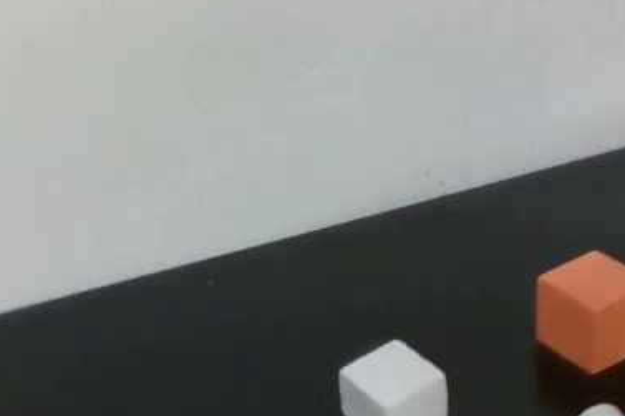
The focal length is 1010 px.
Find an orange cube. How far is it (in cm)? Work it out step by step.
Location: (594, 300)
Opposite edges: (595, 251), (595, 372)
Size in pixels = 372 - 251 = 121 px
Real size ≈ 6.2 cm
Depth = focal length · real size / size in pixels = 1010 · 6.2 / 121 = 51.8 cm
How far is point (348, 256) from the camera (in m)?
0.615
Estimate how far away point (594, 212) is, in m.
0.624
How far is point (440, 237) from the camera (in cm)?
62.2
